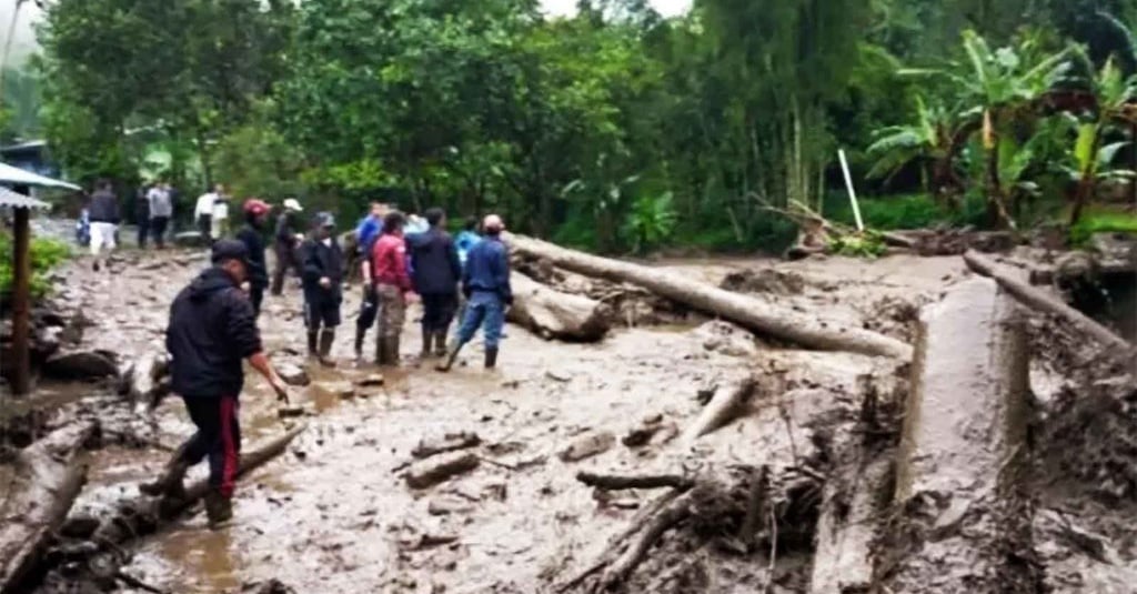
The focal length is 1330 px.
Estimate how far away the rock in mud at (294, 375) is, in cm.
1232.0
